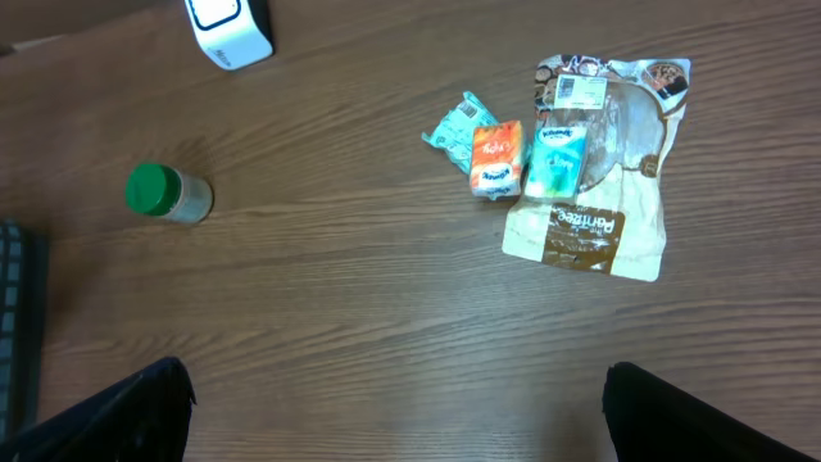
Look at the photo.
left/right distance from the fingertips to the orange packet
right by 8.6 cm
How far away from the viewer does the orange packet sit?
~41.0 cm
